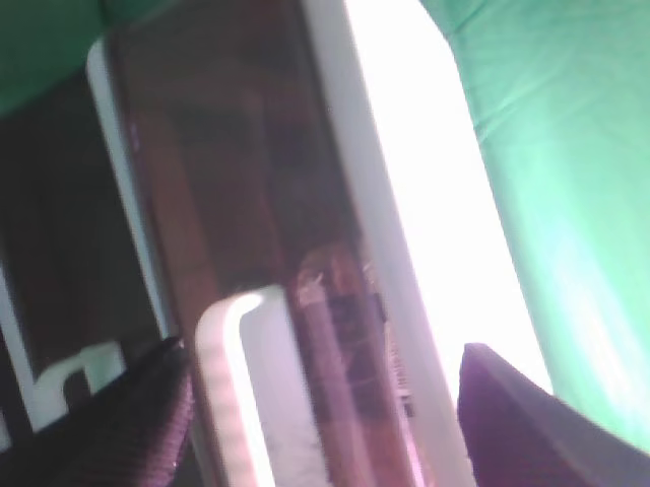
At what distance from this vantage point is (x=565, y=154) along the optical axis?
33.8 centimetres

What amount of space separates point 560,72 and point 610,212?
99 millimetres

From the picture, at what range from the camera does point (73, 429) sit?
0.250ft

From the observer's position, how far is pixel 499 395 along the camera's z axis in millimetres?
95

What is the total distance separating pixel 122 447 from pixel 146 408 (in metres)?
0.010

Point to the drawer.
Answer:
(255, 203)

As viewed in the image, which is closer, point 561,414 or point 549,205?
point 561,414

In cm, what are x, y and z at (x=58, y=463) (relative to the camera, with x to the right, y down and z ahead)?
(-3.6, 3.2, 6.7)

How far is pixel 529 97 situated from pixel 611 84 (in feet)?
0.165

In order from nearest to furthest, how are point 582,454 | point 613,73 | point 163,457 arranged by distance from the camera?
point 582,454 < point 163,457 < point 613,73

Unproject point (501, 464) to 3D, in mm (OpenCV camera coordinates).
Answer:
(33, 45, 95)

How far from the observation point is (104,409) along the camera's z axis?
0.269 feet

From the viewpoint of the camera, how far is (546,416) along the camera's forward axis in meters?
0.084

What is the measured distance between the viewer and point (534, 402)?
0.088m

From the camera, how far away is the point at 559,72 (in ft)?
1.104

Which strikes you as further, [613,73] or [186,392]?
[613,73]

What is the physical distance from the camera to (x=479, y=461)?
105mm

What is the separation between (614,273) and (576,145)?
0.291ft
